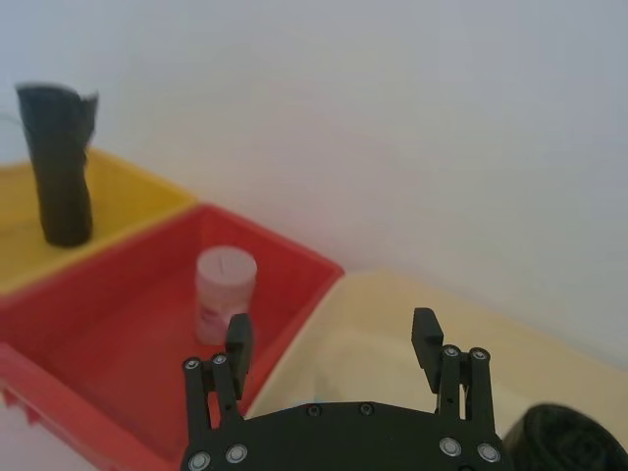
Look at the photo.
Tell me the distance from the camera to the surface at column 298, row 451. Use mm.
Answer:
Around 98 millimetres.
Tell me the distance from the camera to the surface at column 540, row 108. Use mm.
Answer:
Around 304 millimetres.
Tell me the distance from the camera to the surface at column 152, row 204. Use mm.
Answer:
Around 400 millimetres.
